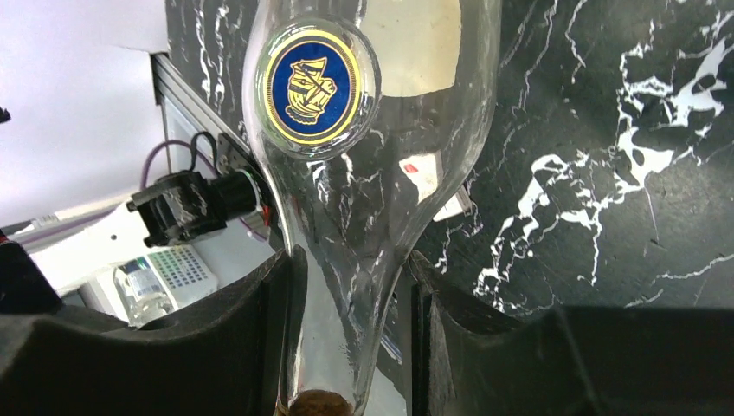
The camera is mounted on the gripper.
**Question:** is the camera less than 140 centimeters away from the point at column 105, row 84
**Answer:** Yes.

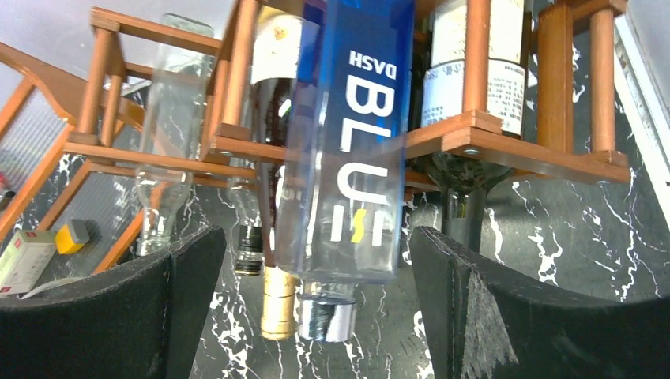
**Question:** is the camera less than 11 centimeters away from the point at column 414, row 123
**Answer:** No.

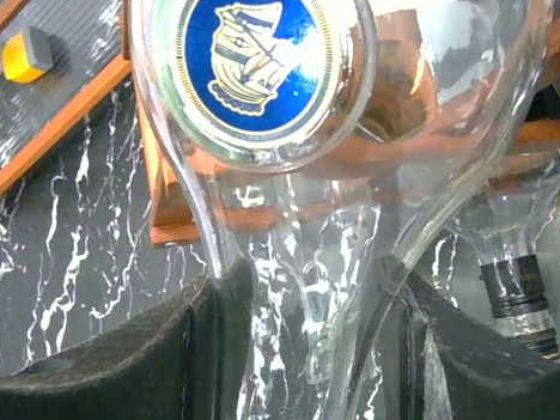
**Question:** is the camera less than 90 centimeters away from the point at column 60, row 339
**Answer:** Yes.

